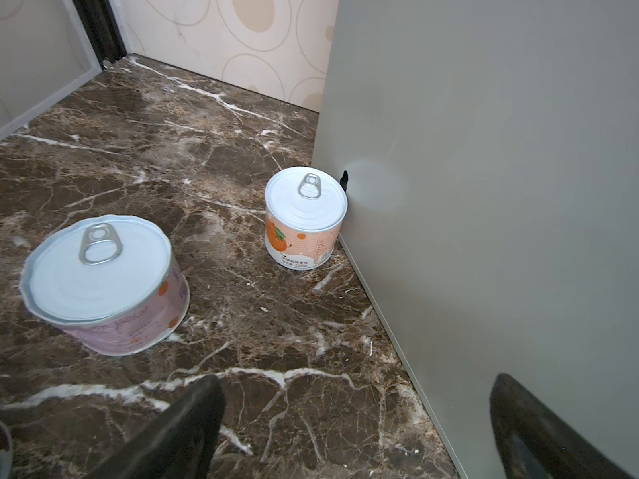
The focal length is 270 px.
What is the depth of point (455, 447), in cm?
20.6
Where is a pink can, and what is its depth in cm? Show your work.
Location: (102, 284)
Edge pixels: (76, 223), (131, 353)
Span in pixels = sqrt((131 - 76)^2 + (353 - 223)^2) = 141 px
Physical span: about 9.2 cm
Depth = focal length * physical span / span in pixels = 270 * 9.2 / 141 = 17.6 cm
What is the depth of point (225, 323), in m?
0.23
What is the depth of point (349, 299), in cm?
27.1
